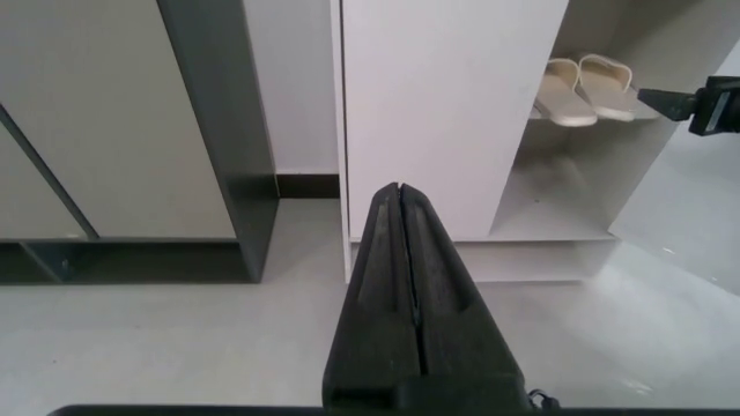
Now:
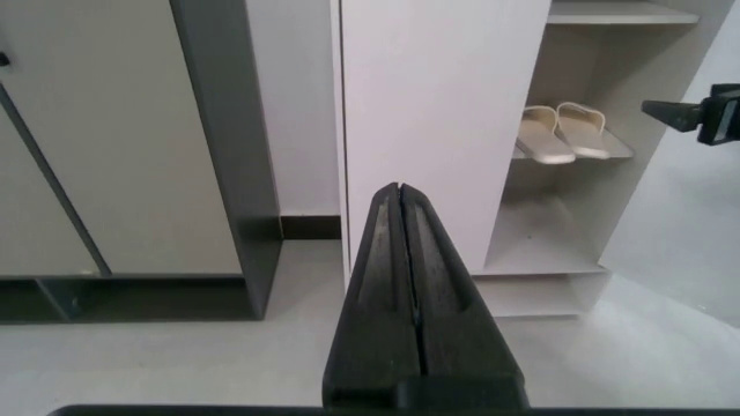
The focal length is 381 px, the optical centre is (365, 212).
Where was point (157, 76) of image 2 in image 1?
[126, 22]
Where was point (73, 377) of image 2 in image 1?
[70, 339]
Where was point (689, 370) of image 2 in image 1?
[689, 337]
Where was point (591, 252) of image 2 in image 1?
[601, 219]
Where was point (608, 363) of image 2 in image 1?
[609, 329]
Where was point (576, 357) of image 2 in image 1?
[577, 323]
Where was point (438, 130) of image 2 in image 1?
[449, 87]
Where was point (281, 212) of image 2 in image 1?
[277, 170]
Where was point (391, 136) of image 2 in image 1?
[395, 95]
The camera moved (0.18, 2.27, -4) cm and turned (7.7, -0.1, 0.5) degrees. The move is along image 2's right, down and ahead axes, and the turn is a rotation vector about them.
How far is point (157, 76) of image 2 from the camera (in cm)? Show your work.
Match in image 1: (126, 22)
Lens distortion: small
With the camera's turn undone = (126, 22) rotated by (-7.7, 0.1, -0.5) degrees = (139, 84)
Disparity in x = 139 - 157 = -18 px
Pixels from centre = 139 - 365 = -226 px
Depth = (focal length * move right - pixels from centre * move ahead) / disparity = (381 * 0.18 - (-226) * (-4)) / (-18) = (68.58 - 904) / (-18) = -835.42 / (-18) = 46.4 cm
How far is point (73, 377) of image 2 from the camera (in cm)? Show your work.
Match in image 1: (70, 339)
Lens distortion: small
With the camera's turn undone = (70, 339) rotated by (-7.7, 0.1, -0.5) degrees = (56, 401)
Disparity in y = 401 - 377 = 24 px
Pixels from centre = 401 - 212 = 189 px
Depth = (focal length * move down - pixels from centre * move ahead) / disparity = (381 * 2.27 - 189 * (-4)) / 24 = (864.87 - (-756)) / 24 = 1620.87 / 24 = 67.5 cm
